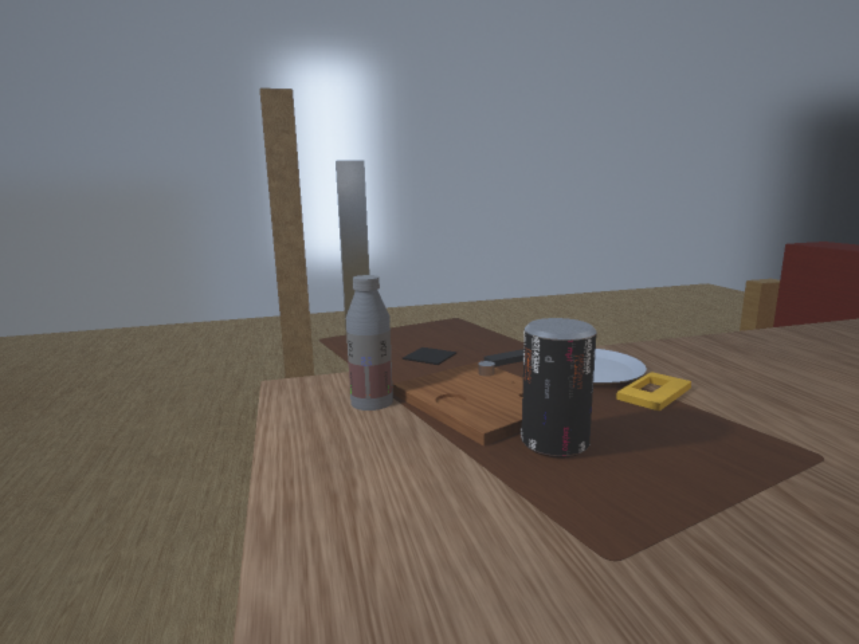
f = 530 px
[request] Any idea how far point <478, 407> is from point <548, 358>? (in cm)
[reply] ~14 centimeters.
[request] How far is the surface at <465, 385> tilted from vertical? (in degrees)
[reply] ~90 degrees.
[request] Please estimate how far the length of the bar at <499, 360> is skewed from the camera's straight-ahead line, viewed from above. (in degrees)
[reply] ~63 degrees.
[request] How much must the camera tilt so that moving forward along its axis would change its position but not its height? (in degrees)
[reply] ~14 degrees.
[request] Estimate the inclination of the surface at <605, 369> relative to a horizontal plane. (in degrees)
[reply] ~0 degrees.
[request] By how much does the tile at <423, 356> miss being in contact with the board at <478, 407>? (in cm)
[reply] ~5 centimeters.
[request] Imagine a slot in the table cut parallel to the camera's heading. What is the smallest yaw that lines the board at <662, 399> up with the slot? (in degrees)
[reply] ~45 degrees.
